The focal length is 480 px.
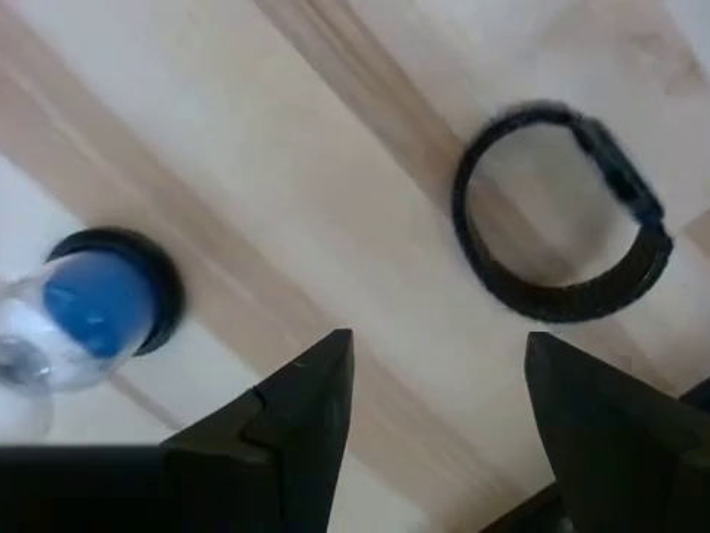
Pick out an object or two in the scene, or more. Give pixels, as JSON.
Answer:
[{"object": "black watch band", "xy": [565, 215]}]

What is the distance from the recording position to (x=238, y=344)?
17.7 cm

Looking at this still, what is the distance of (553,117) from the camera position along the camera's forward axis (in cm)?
13.6

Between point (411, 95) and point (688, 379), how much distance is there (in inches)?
5.77

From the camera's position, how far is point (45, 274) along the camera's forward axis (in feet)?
0.474

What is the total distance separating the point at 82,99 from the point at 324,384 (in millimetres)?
126

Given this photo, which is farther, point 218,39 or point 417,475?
point 417,475

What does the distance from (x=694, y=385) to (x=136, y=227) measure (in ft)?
0.685

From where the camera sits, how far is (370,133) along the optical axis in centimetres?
14.9

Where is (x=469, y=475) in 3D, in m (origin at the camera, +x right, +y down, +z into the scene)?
(0.047, 0.085, 0.192)

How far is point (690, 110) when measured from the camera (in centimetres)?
13.9

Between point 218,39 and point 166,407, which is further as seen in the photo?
point 166,407

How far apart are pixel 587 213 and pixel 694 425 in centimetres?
10.5

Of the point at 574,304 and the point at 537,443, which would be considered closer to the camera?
the point at 574,304

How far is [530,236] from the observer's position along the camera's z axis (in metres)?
0.156

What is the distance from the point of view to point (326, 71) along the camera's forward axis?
14.4 centimetres

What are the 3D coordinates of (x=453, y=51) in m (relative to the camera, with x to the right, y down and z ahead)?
(0.029, -0.063, 0.139)

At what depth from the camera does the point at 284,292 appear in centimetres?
16.9
